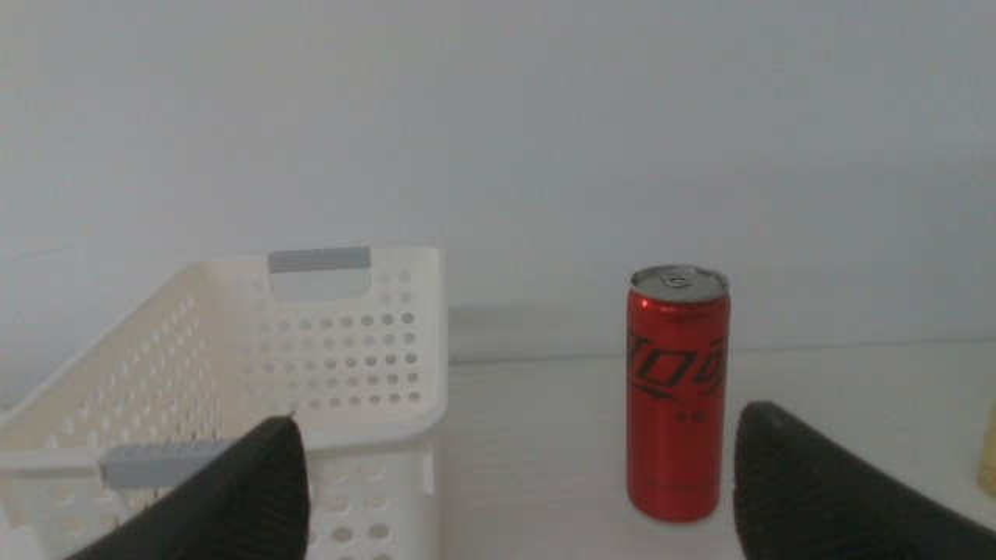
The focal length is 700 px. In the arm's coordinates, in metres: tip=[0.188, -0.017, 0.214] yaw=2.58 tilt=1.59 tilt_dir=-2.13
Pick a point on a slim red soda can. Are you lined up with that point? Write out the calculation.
Slim red soda can: at (679, 394)
Where the gripper would land if it went straight down: below the image
Offset right in the image ≈ 0.097 m
Offset up in the image ≈ 0.248 m
Image right, in the arm's axes = (cos(yaw), sin(yaw)) = (cos(2.58), sin(2.58)) = (-0.846, 0.533)
Image up, in the arm's axes = (-sin(yaw), cos(yaw)) = (-0.533, -0.846)
Move = offset right * image right + offset up * image up = 0.097 * (-0.846, 0.533) + 0.248 * (-0.533, -0.846) = (-0.214, -0.158) m
Target = tip + move = (0.188, -0.017) + (-0.214, -0.158) = (-0.026, -0.175) m
Length of the move = sqrt((-0.214)^2 + (-0.158)^2) = 0.266 m
Lined up (within 0.02 m)? 0.266 >= 0.02, so no
